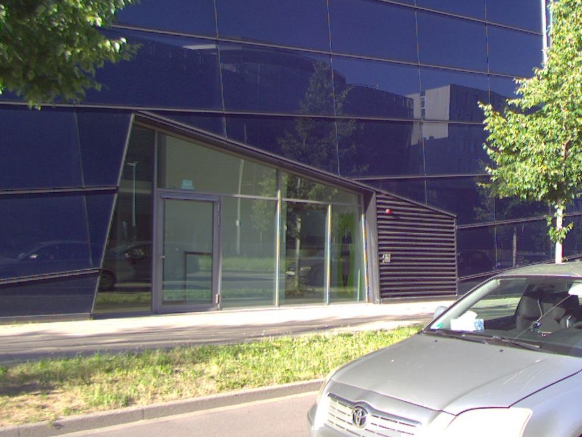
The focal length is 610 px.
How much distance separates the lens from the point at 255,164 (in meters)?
15.3

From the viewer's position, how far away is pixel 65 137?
11.0 m

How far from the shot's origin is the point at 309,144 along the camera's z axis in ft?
44.3

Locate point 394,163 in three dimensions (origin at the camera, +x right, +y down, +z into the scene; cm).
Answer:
(253, -128, 1475)

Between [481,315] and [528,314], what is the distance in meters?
0.85

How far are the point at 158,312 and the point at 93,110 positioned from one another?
12.0ft

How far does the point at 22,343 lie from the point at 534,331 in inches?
270

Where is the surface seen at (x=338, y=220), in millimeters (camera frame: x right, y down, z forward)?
(1312, 42, 16338)

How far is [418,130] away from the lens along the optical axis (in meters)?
15.2

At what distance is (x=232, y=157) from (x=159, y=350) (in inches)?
285

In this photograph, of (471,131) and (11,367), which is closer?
(11,367)

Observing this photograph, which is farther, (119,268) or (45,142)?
(119,268)

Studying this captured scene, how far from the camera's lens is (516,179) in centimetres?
1217

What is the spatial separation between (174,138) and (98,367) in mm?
7642

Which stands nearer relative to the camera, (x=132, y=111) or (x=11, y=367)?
(x=11, y=367)

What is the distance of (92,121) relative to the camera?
11.2m

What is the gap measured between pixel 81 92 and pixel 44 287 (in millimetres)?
5216

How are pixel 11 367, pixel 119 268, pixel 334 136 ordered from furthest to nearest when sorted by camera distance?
1. pixel 119 268
2. pixel 334 136
3. pixel 11 367

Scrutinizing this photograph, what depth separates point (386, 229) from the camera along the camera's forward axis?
48.0 ft

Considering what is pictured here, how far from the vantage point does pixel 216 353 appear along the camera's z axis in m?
8.07

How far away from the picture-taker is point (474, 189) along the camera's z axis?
16220 mm

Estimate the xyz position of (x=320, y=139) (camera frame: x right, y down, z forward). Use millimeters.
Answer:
(702, -1663, 13679)

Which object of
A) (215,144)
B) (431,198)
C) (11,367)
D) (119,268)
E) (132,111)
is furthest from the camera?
(119,268)
